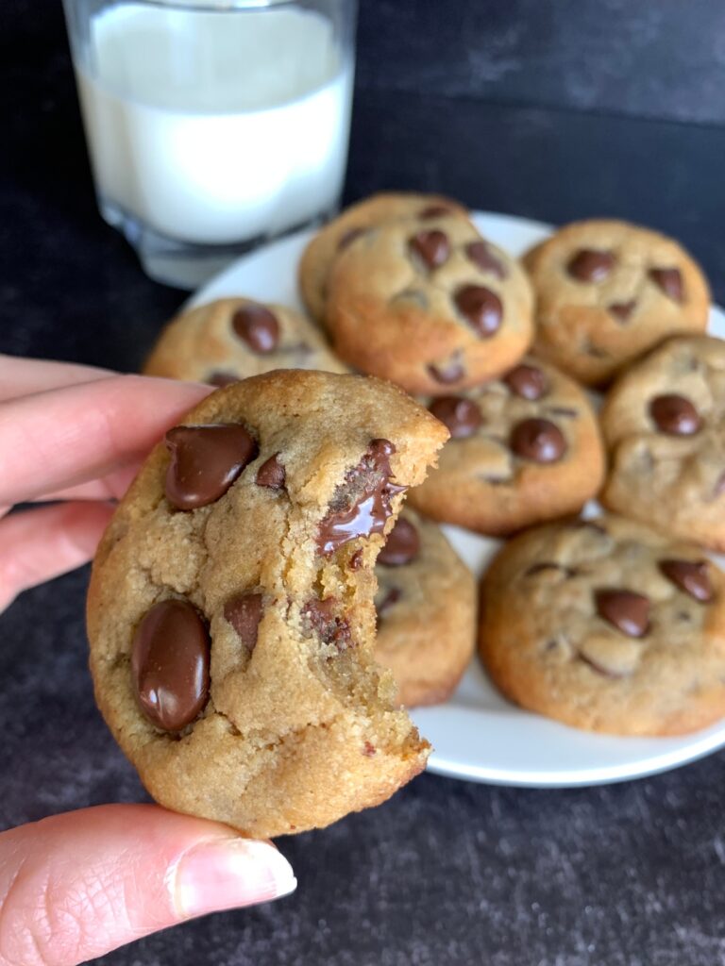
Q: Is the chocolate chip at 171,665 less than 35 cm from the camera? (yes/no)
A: yes
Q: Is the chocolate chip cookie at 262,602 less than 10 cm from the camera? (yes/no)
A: no
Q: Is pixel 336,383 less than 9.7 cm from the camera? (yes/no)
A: no
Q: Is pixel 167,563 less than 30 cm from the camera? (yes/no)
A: yes
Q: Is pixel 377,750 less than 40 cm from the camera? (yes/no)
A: yes
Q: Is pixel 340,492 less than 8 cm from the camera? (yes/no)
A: no
